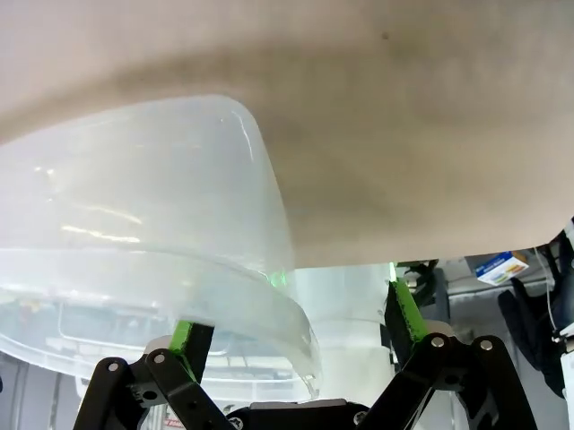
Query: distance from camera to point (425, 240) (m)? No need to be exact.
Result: Depth: 0.21 meters.
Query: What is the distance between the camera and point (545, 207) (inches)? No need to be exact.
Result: Somewhere near 7 inches.
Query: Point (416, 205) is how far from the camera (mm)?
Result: 187 millimeters, roughly.
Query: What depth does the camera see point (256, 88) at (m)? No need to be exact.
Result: I'd estimate 0.13 meters.
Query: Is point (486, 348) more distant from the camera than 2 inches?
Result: yes
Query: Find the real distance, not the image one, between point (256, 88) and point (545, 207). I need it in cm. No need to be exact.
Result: It comes to 21 centimeters.
